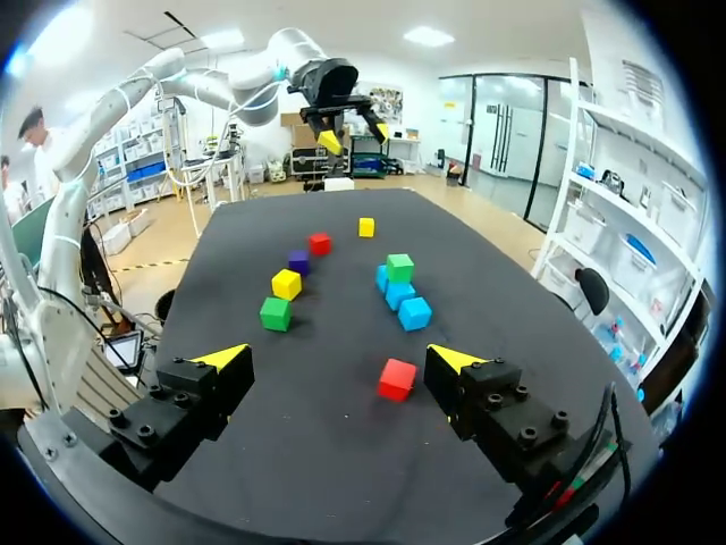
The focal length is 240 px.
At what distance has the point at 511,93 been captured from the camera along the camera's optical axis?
2.367 m

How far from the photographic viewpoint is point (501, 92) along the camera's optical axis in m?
2.521

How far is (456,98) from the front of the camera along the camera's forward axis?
3516 mm

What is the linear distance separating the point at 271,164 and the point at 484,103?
3.870m

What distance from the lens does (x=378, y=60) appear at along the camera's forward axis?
3.286 metres

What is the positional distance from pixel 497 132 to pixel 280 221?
4.140m

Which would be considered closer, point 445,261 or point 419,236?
point 445,261

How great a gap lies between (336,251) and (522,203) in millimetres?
3751

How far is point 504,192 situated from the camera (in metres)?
3.197

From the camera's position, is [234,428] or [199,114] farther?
[199,114]

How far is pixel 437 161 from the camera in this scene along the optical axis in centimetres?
457.0

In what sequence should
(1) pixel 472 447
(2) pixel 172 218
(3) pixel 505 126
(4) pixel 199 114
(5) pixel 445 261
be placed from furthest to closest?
1. (4) pixel 199 114
2. (3) pixel 505 126
3. (2) pixel 172 218
4. (5) pixel 445 261
5. (1) pixel 472 447

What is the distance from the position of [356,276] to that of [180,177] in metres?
4.287

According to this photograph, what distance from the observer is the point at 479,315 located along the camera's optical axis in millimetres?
317

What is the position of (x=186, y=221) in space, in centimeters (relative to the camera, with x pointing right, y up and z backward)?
(-191.5, 51.1, -236.1)

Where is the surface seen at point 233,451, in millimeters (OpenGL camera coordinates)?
(-106, -173, -152)

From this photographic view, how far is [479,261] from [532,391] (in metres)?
0.297

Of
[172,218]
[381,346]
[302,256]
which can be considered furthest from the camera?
[172,218]

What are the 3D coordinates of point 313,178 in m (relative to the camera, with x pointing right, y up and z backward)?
(-0.525, 1.333, -3.530)

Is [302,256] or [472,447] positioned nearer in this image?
[472,447]

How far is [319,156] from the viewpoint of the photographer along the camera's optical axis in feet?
11.041

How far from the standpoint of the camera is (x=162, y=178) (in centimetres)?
312.0

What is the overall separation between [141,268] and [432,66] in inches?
230.93
